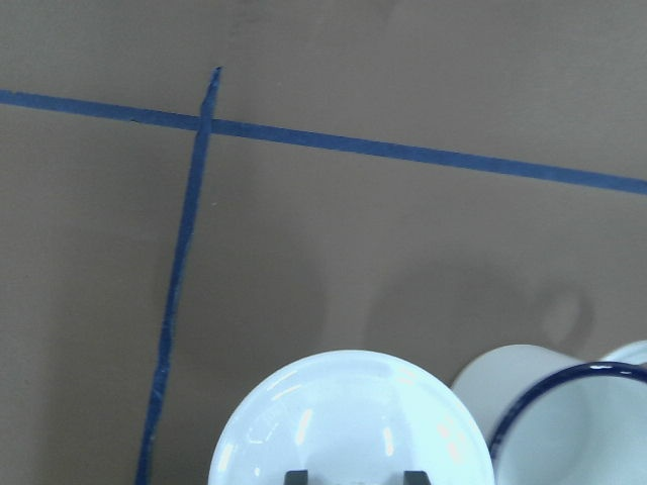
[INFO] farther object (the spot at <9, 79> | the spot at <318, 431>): spot at <9, 79>
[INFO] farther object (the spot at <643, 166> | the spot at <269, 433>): spot at <643, 166>
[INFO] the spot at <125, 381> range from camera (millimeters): 305
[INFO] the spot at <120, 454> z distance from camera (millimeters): 302
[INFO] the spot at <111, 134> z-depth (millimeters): 311
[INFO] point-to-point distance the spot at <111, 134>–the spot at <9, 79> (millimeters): 80
